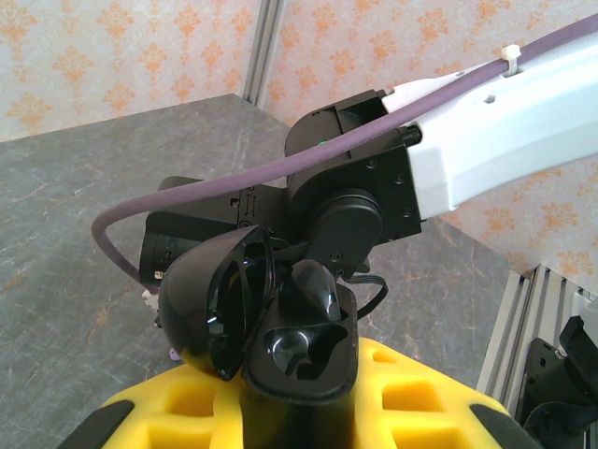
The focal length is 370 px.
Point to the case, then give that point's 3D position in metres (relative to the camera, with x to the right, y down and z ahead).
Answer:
[301,354], at (0.001, 0.025, 0.072)

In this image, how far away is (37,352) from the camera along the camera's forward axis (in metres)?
0.332

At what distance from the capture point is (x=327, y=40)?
762 millimetres

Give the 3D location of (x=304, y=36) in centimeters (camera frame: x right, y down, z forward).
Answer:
(2.1, -40.8, 78.9)

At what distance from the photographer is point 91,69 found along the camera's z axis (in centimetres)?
58.3

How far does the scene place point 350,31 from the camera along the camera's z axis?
72.6 centimetres

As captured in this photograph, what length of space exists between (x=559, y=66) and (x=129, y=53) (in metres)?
0.643

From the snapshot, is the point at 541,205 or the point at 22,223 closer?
the point at 22,223

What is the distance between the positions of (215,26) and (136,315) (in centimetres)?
60.0

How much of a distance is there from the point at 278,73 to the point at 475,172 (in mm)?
771

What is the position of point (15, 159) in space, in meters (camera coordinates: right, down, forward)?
(-0.391, -0.092, 0.510)

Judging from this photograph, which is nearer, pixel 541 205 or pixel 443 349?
pixel 443 349

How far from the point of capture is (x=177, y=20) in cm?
65.5

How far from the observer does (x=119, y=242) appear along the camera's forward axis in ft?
1.482

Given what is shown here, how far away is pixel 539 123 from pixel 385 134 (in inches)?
2.73

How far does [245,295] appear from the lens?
7.8 cm

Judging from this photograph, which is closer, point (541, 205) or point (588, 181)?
point (588, 181)

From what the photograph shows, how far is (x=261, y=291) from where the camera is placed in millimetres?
87
